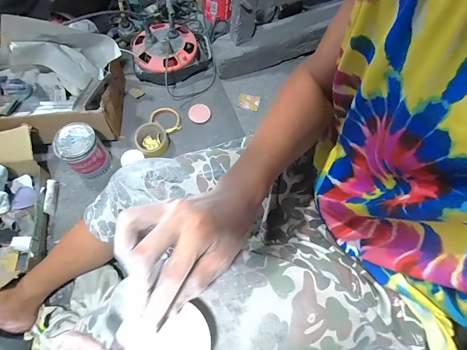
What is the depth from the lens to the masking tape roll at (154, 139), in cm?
77.4
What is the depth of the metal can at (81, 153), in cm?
72.4
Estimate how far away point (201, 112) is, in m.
0.84
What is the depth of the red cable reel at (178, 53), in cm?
88.2
